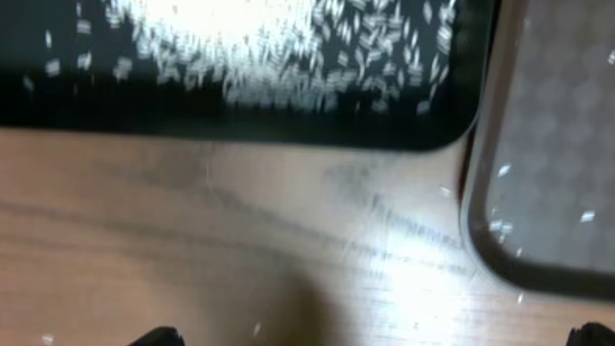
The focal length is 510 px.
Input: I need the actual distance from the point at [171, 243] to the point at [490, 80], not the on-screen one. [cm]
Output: 19 cm.
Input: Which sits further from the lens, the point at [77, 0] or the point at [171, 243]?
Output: The point at [171, 243].
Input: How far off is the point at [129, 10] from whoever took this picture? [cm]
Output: 25 cm.
